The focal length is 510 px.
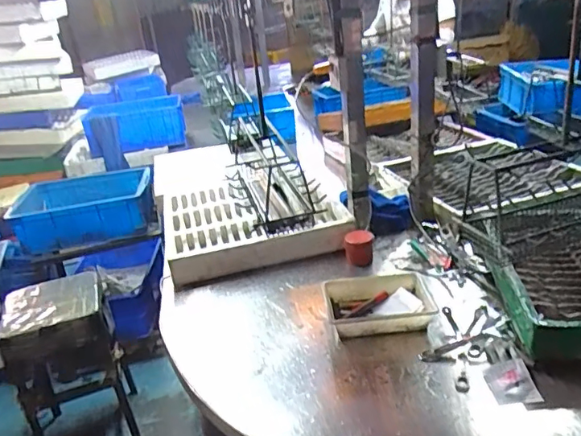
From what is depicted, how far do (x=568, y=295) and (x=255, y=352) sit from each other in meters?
0.670

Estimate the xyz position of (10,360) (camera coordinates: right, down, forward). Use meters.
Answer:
(-0.796, 0.407, 1.462)

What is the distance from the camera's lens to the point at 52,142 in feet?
8.182

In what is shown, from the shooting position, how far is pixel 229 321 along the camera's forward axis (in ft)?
4.014

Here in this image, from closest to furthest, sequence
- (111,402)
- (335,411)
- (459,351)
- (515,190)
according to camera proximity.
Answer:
1. (335,411)
2. (459,351)
3. (515,190)
4. (111,402)

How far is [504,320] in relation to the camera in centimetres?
108.3

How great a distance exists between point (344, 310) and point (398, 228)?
465 millimetres

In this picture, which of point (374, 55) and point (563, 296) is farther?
point (374, 55)

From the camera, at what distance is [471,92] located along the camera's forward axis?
1692 millimetres

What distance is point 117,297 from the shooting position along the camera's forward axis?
196.2cm

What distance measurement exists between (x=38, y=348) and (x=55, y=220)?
19.41 inches

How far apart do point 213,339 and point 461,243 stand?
0.696 meters

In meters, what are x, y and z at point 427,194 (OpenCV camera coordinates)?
(0.415, -0.072, 1.553)

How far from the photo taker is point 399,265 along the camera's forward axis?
1.392 m

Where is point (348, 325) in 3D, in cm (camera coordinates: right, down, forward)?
(12.7, 23.3, 111.6)

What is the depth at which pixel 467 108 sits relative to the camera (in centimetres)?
171.1

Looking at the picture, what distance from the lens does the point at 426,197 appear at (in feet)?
5.110

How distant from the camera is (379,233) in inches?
63.00

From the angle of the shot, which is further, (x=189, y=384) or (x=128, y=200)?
(x=128, y=200)

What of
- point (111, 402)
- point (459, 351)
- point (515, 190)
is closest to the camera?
point (459, 351)

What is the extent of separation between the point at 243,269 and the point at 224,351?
0.340 metres

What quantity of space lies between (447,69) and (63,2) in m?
1.942

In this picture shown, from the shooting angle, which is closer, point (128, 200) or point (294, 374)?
point (294, 374)
